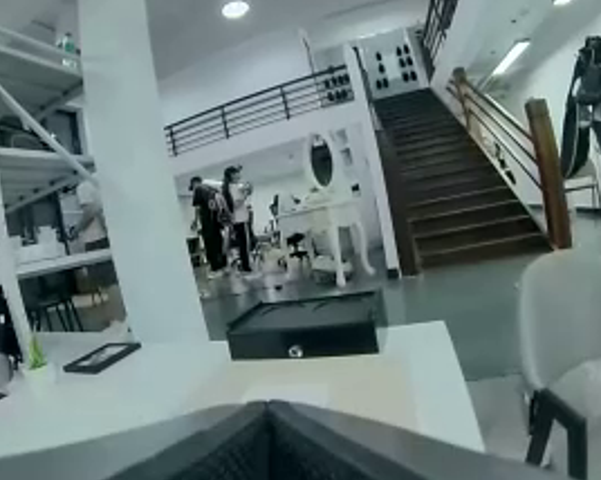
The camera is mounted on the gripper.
distance camera pixel (362,299)
Give it in metres. Use a full sentence.
Answer: The z-distance from the camera to pixel (362,299) is 0.59 m.
Please identify which of pixel (555,28) and pixel (28,220) is nearest the camera. Use a full sentence.
Answer: For pixel (555,28) versus pixel (28,220), closer to the camera is pixel (555,28).
How much deeper does pixel (294,7) sit in the image than pixel (575,306) in metres? Use a full sentence.
Answer: The difference in camera distance, pixel (294,7) minus pixel (575,306), is 5.97 m.
For this image, determine the depth of pixel (176,200). Give it in metres. Use a full sentence.
Answer: The range from the camera to pixel (176,200) is 1.49 m.
Estimate the distance from the camera to pixel (81,425). Give it in metres. Use a full sentence.
Answer: From the viewpoint of this photo, pixel (81,425) is 0.44 m away.
How far does pixel (555,28) sit from pixel (294,7) in metres? Use a full sentence.
Answer: Taking depth into account, pixel (294,7) and pixel (555,28) are 5.32 m apart.
